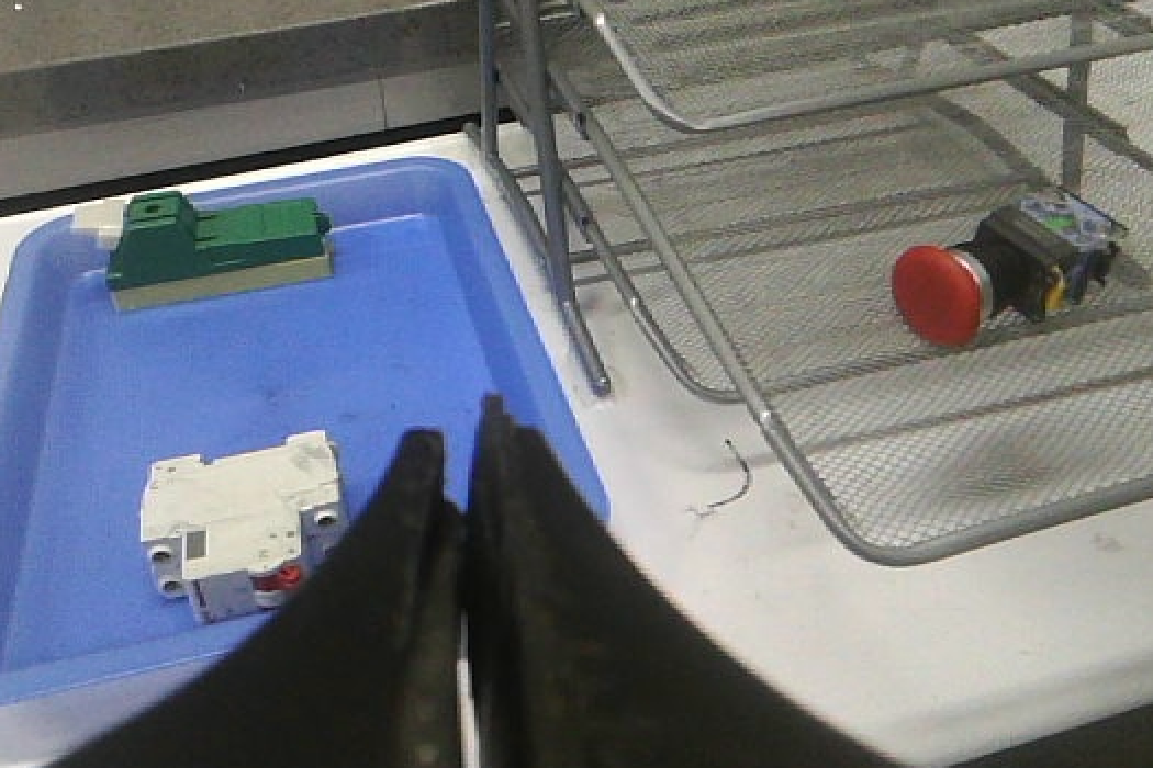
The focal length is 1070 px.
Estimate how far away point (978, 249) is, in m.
0.39
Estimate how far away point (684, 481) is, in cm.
46.5
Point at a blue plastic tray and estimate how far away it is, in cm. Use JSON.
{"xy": [433, 312], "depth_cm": 57.2}
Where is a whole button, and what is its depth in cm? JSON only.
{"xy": [991, 273], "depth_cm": 38.3}
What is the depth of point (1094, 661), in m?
0.38
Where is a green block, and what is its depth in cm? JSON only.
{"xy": [214, 244], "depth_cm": 58.6}
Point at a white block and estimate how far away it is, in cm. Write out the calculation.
Pixel: (238, 527)
Opposite edges: (145, 549), (345, 510)
Size in the image = √((345 − 145)² + (549 − 510)²) = 204 px
True size ≈ 7.6 cm
Depth = focal length × true size / size in the image = 1070 × 7.6 / 204 = 39.9 cm
